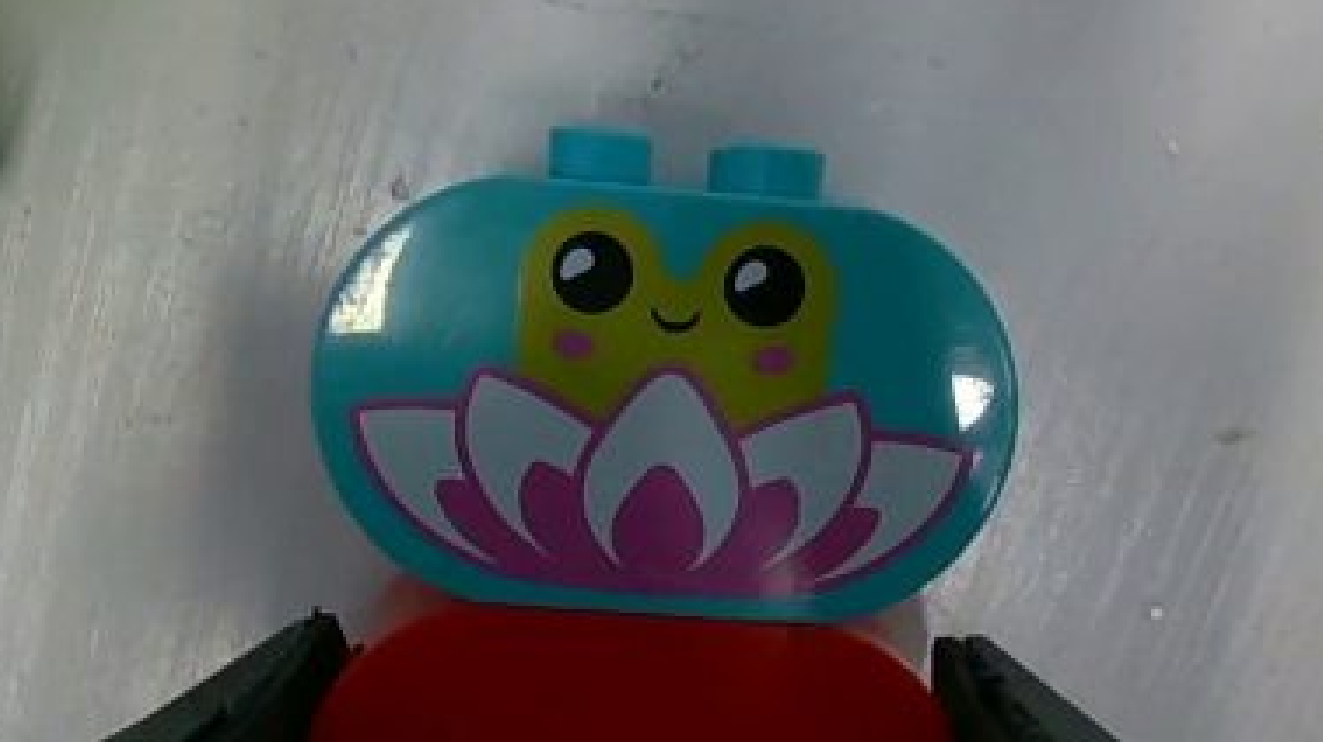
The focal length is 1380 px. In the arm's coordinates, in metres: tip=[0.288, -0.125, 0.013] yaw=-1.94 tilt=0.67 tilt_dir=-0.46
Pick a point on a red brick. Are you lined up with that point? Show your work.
Red brick: at (628, 719)
Spot straight below the gripper: (644, 661)
Error right in the picture ≈ -0.002 m
Error up in the picture ≈ 0.002 m
Picture right, in the arm's axes = (cos(yaw), sin(yaw)) = (cos(-1.94), sin(-1.94)) = (-0.361, -0.933)
Picture up, in the arm's axes = (-sin(yaw), cos(yaw)) = (0.933, -0.361)
Move = error right * picture right + error up * picture up = -0.002 * (-0.361, -0.933) + 0.002 * (0.933, -0.361) = (0.003, 0.001) m
Target = tip + move = (0.288, -0.125) + (0.003, 0.001) = (0.291, -0.124) m
Distance to move = sqrt(0.003^2 + 0.001^2) = 0.003 m
Lined up (within 0.02 m)? 0.003 < 0.02, so yes
